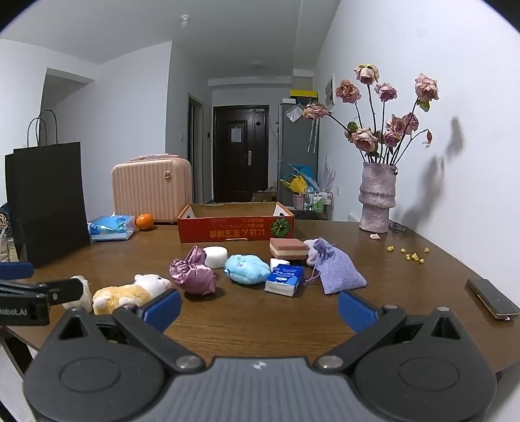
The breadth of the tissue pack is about 5.9 centimeters.
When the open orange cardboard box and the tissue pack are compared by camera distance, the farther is the open orange cardboard box.
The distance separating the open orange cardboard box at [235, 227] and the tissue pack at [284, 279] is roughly 29.1 centimeters.
